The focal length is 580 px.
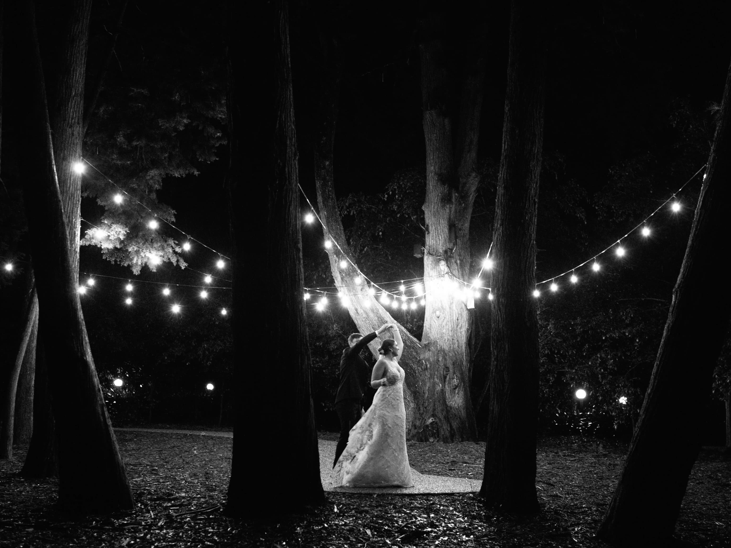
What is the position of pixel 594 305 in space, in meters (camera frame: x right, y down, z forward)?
(5.23, 0.73, 13.06)

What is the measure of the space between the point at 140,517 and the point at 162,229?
8.71 metres

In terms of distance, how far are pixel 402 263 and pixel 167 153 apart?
7.38 meters

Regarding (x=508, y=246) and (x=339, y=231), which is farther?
(x=339, y=231)

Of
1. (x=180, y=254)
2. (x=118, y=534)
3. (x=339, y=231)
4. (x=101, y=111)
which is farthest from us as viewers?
(x=180, y=254)

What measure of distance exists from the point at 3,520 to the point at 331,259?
27.9 ft

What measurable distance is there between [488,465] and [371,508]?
1.07 metres

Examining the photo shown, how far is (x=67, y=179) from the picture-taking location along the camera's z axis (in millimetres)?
5985

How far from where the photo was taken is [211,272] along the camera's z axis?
798 inches

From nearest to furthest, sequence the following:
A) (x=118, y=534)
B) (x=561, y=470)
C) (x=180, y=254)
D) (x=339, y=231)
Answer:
(x=118, y=534)
(x=561, y=470)
(x=339, y=231)
(x=180, y=254)

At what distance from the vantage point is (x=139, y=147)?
10637 mm

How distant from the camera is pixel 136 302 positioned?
20383mm

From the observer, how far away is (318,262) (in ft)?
57.6

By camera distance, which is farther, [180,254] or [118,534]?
[180,254]

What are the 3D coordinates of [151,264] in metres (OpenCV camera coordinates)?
(-4.34, -0.19, 11.80)

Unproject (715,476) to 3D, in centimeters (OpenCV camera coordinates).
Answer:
(468, 271, 763)

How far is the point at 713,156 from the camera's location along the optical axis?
3.84 metres

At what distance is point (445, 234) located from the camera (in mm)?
11652

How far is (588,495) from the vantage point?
226 inches

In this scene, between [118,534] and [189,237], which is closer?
[118,534]

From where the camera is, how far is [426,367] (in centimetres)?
1168

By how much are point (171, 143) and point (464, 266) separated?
20.3ft

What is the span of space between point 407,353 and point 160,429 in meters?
9.24
